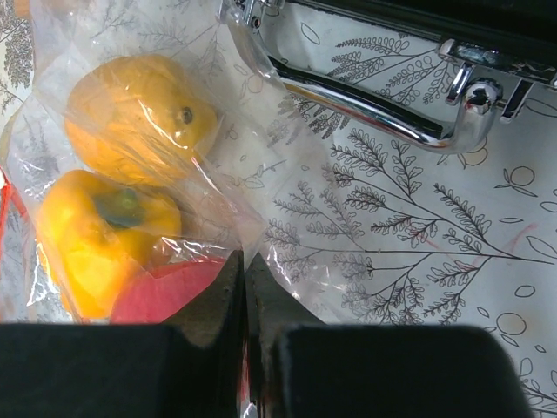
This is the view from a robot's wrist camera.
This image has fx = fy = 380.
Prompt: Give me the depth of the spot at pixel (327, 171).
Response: 6.8 in.

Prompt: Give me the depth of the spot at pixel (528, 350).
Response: 5.7 in.

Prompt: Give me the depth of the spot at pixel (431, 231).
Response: 6.1 in.

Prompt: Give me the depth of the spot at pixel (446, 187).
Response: 5.9 in.

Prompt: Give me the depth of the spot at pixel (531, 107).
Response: 5.2 in.

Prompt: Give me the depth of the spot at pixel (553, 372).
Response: 5.6 in.

